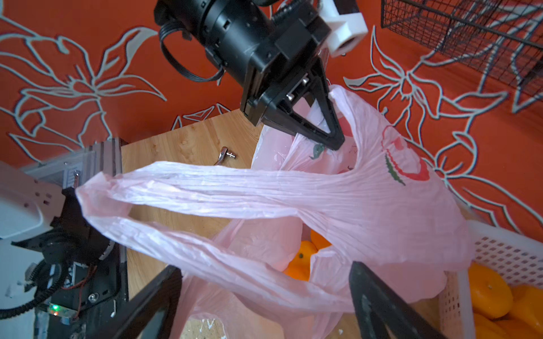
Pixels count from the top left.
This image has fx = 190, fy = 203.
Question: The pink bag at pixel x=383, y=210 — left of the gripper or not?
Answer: no

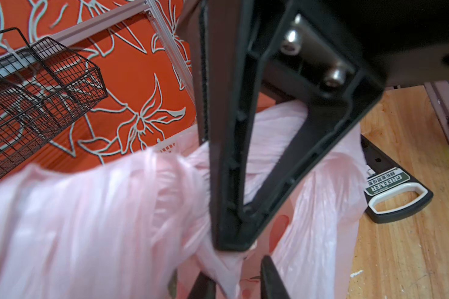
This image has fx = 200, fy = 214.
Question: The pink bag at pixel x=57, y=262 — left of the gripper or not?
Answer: yes

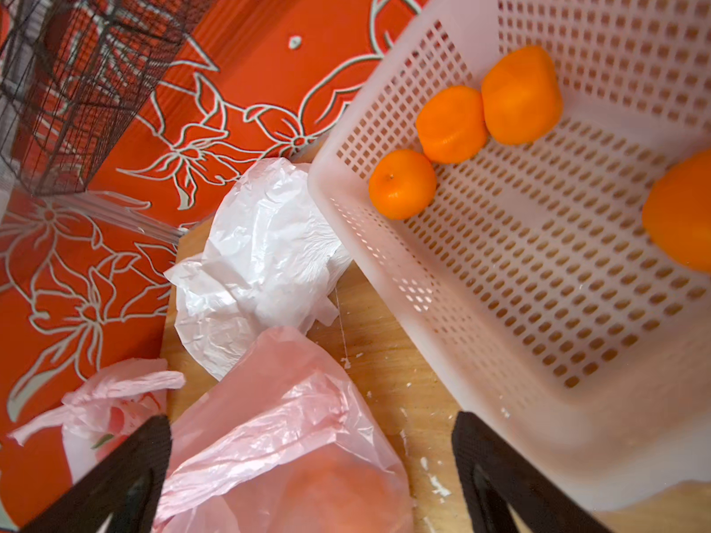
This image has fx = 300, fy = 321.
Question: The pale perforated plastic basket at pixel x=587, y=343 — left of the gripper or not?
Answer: no

